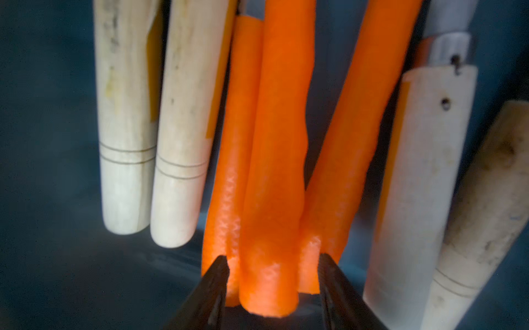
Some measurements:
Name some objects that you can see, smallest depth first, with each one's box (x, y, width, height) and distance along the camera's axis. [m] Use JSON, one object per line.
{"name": "wooden handled tool", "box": [364, 0, 113, 330], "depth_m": 0.065}
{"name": "wooden handled tool", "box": [151, 0, 85, 248], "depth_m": 0.068}
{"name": "wooden handled tool", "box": [93, 0, 70, 234], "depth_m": 0.070}
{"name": "orange handled tool", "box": [298, 0, 124, 293], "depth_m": 0.076}
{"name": "orange handled tool", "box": [202, 16, 61, 291], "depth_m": 0.085}

